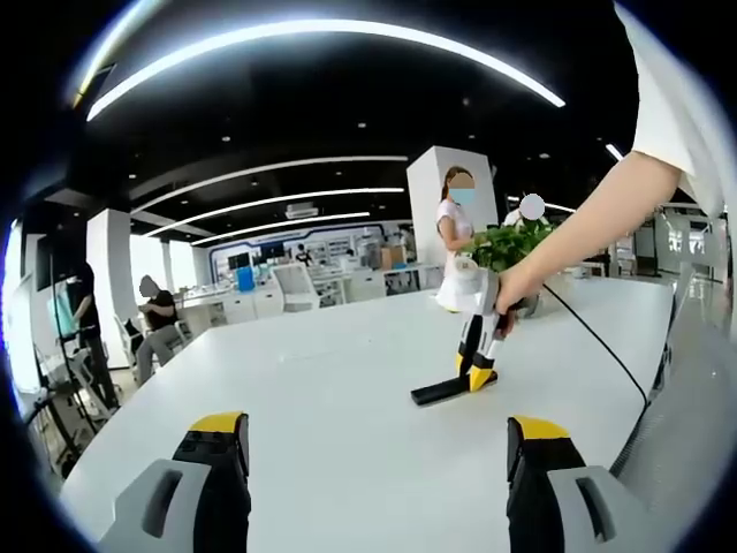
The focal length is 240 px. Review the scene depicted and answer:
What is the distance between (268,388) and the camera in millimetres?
429

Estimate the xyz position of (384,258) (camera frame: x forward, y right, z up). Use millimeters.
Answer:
(3157, 36, 509)

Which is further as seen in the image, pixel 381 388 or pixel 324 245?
pixel 324 245

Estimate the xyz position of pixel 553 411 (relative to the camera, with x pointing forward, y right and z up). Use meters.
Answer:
(0.251, 0.242, -0.160)

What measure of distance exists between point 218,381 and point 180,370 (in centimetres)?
21.2

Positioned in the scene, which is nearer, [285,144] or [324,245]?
[285,144]

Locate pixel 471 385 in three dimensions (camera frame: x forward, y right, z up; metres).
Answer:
(0.347, 0.142, -0.138)

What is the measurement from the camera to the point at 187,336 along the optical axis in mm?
2032

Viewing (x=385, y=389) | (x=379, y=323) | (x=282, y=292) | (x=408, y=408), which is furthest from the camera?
(x=282, y=292)

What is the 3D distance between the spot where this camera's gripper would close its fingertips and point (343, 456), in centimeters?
19.8

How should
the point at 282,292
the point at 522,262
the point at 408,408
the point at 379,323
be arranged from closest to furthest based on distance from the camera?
the point at 522,262 < the point at 408,408 < the point at 379,323 < the point at 282,292

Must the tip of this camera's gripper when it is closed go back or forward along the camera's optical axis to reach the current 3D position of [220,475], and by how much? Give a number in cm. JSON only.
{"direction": "back", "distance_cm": 7.5}

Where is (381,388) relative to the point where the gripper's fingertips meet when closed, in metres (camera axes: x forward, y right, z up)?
(0.283, 0.003, -0.109)

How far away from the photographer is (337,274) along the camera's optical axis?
3090 millimetres

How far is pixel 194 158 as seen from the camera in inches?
74.67

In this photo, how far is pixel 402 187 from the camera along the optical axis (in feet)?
15.06

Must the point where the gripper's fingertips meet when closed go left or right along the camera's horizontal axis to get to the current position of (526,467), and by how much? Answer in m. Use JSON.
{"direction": "right", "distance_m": 0.051}

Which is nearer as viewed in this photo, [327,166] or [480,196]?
[480,196]

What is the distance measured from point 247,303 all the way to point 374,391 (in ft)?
7.99

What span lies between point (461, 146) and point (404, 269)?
202.4cm

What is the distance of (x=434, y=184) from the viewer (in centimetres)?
297.4

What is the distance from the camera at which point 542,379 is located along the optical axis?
1.098ft

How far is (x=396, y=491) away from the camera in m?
0.19

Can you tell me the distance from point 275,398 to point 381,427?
0.715 feet

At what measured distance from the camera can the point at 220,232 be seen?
449.6 cm

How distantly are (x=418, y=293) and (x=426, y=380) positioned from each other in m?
0.85

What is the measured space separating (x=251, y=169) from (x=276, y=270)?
186.6cm
